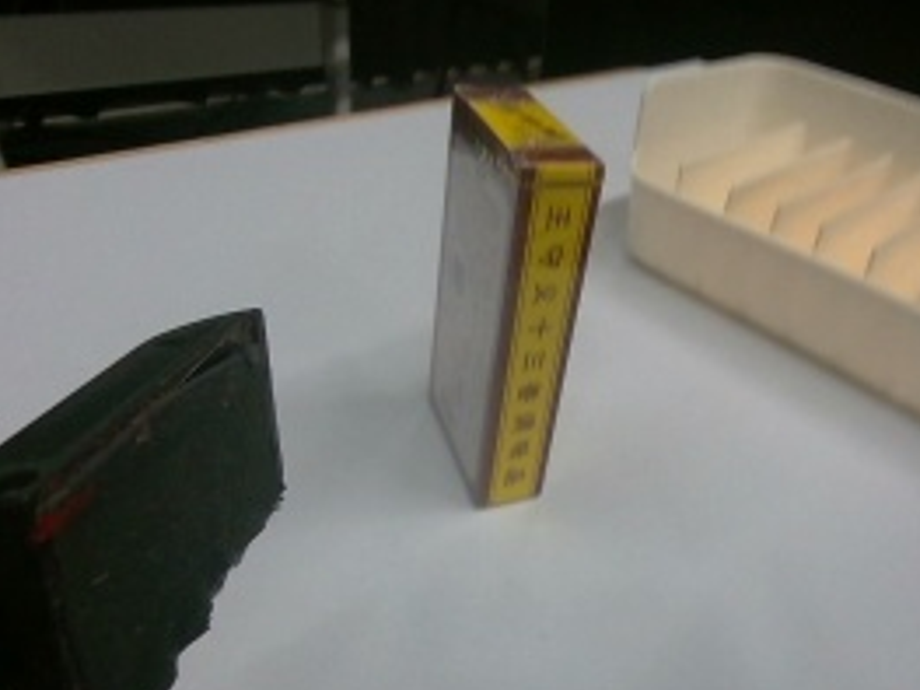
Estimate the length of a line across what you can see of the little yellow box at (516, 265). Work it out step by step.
Physical size ≈ 13.1 cm
Edge pixels: (497, 504), (530, 95)
Size in pixels = √((530 - 497)² + (504 - 95)²) = 410 px
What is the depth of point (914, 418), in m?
0.337
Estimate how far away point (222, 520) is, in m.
0.080
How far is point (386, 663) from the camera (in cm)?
20.3
